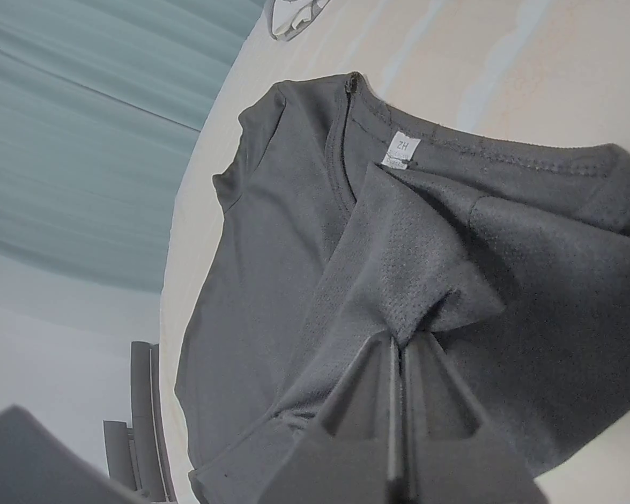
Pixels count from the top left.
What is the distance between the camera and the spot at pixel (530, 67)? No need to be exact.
Maybe 7 cm.
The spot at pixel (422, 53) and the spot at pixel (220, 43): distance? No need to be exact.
Best guess: 155 cm.
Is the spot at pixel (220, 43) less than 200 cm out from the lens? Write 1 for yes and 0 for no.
1
